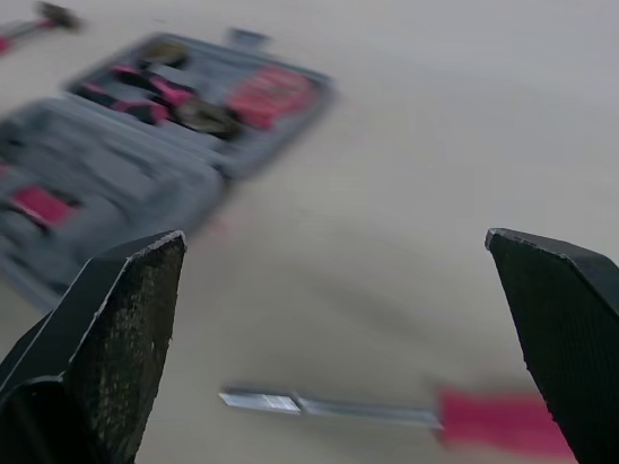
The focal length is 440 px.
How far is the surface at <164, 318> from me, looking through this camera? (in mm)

It's about 87 millimeters away.

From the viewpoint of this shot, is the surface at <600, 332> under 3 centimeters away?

Nope.

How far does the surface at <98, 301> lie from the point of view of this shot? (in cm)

Its depth is about 6.4 centimeters.

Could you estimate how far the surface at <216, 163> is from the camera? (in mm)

Approximately 270 millimeters.

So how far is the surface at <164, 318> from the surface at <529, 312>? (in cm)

~7.1 centimeters

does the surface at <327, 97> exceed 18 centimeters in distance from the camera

Yep.

